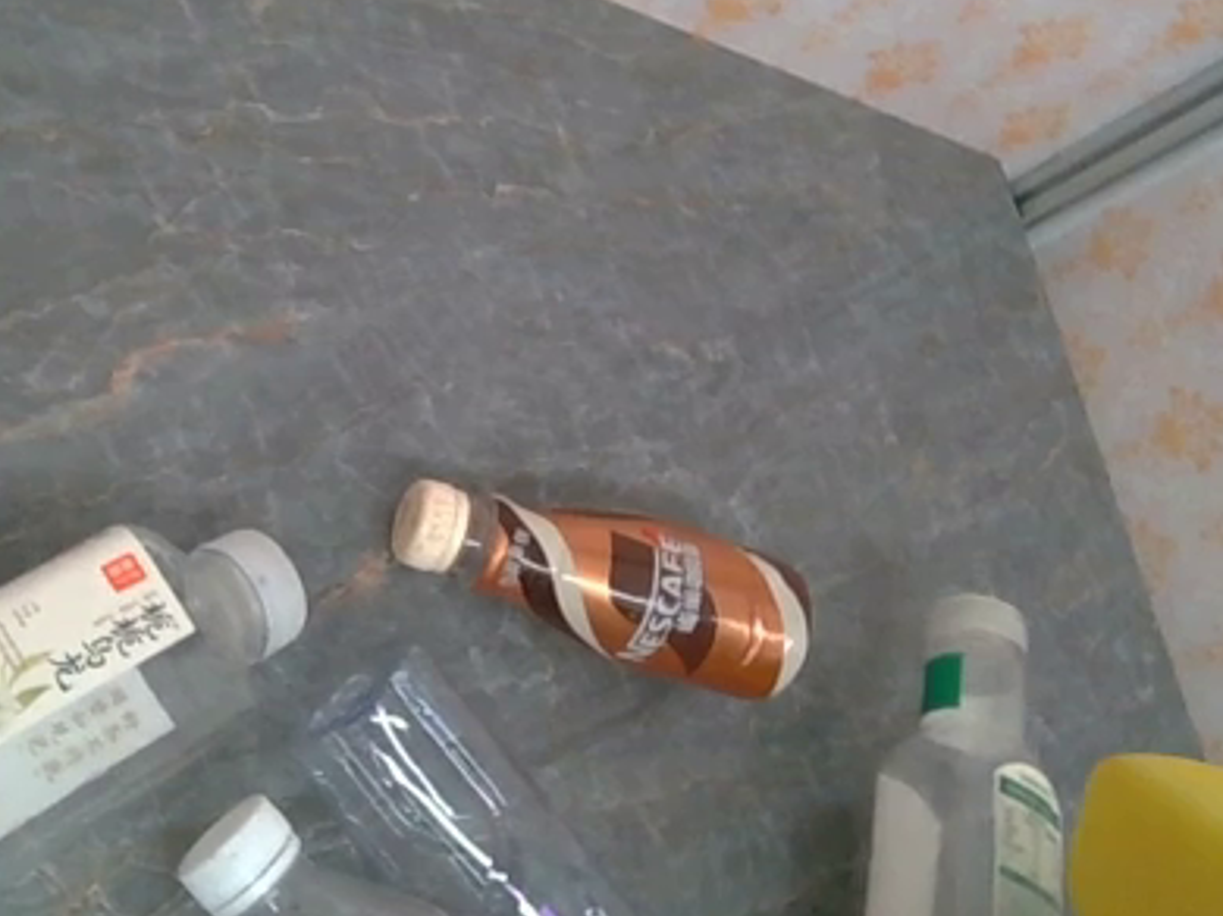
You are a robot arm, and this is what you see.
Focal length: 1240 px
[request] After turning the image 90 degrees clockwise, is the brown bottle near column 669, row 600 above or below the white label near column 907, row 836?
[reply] above
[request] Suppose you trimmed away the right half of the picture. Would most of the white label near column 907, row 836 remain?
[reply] no
